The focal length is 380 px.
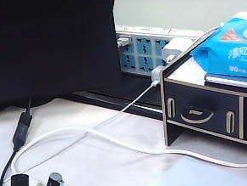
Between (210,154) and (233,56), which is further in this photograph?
(210,154)

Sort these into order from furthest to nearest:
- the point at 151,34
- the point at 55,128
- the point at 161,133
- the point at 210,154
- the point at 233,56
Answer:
1. the point at 151,34
2. the point at 55,128
3. the point at 161,133
4. the point at 210,154
5. the point at 233,56

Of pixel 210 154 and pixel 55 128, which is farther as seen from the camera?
pixel 55 128

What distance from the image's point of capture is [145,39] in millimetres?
762

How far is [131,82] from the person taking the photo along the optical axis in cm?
77.5

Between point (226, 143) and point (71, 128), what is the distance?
0.24 m

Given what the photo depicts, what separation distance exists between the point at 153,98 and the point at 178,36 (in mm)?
127

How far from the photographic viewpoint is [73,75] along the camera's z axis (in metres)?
0.64

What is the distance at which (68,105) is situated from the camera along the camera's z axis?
2.362 feet

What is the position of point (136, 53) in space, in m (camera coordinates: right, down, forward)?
(0.027, -0.081, 0.789)

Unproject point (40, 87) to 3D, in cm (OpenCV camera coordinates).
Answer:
(-14.1, -0.9, 64.9)

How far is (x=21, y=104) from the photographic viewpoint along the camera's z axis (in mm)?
734

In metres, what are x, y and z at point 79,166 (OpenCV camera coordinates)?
(-0.062, 0.105, 0.544)

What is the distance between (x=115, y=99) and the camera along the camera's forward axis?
707 mm

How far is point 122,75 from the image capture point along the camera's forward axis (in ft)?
2.66

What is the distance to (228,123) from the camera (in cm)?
48.6

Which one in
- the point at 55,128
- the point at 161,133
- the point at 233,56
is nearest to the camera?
the point at 233,56

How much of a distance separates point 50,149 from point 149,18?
34.4cm

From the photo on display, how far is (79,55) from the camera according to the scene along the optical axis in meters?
0.62

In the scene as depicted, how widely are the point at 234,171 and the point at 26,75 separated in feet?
1.17

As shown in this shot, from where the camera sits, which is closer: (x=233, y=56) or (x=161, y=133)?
(x=233, y=56)

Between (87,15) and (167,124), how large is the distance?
0.20 m

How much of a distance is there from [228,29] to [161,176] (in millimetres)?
206
